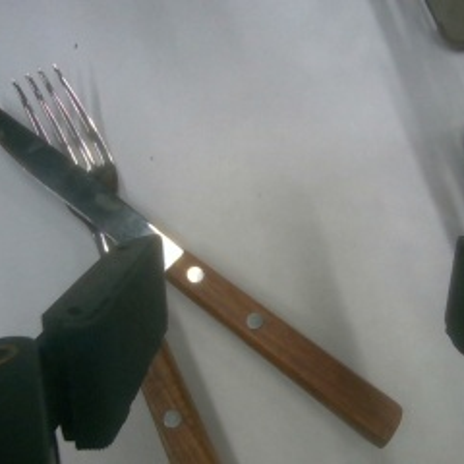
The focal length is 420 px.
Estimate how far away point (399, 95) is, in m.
0.180
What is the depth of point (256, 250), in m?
0.167
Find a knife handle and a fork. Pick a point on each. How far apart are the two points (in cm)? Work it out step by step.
Knife handle: at (360, 405), depth ≈ 14.5 cm
Fork: at (182, 430), depth ≈ 14.3 cm
Offset across the image ≈ 6.2 cm
Depth offset = 14.5 − 14.3 = 0.2 cm
Total distance = √(offset across the image² + depth offset²) = √(6.2² + 0.2²) = 6.2 cm
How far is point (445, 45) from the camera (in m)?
0.184
